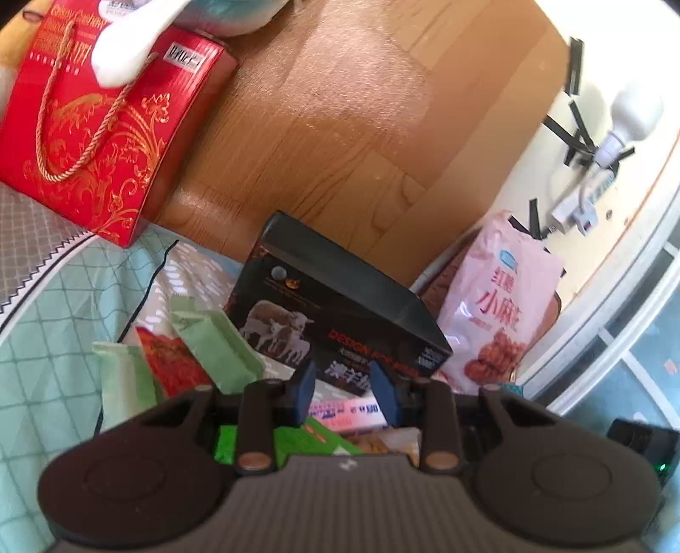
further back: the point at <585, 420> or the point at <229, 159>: The point at <585, 420>.
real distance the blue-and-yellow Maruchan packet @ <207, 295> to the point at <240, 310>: No blue-and-yellow Maruchan packet in this image.
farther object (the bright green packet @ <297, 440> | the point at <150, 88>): The point at <150, 88>.
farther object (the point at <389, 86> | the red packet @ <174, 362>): The point at <389, 86>.
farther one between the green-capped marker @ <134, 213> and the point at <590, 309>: Not visible.
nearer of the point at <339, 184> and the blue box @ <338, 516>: Not in this picture.
